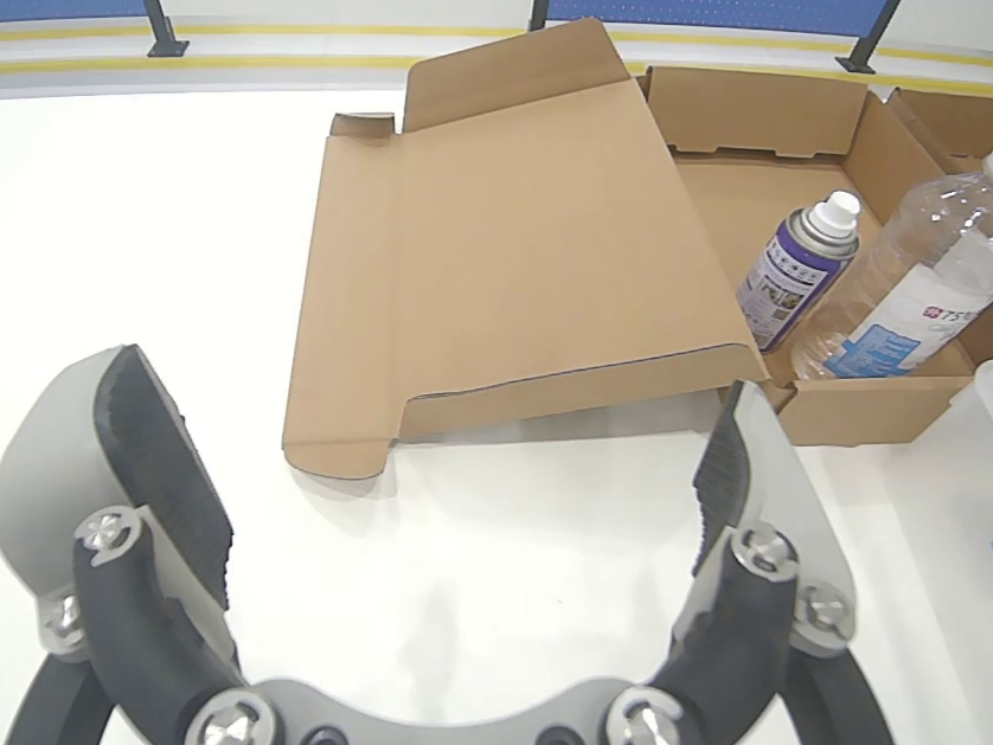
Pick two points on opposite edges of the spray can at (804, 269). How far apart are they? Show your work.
True size ≈ 4.6 cm
Opposite edges: (769, 239), (827, 289)
Apparent size = √((827 − 769)² + (289 − 239)²) = 77 px
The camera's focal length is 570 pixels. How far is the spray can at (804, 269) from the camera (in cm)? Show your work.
Distance = focal length × true size ÷ apparent size = 570 × 4.6 ÷ 77 = 34.1 cm
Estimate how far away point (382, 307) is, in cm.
38.5
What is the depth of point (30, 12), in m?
2.071
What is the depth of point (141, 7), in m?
2.085
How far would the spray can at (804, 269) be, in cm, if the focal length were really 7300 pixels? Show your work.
Distance = focal length × true size ÷ apparent size = 7300 × 4.6 ÷ 77 = 436.1 cm
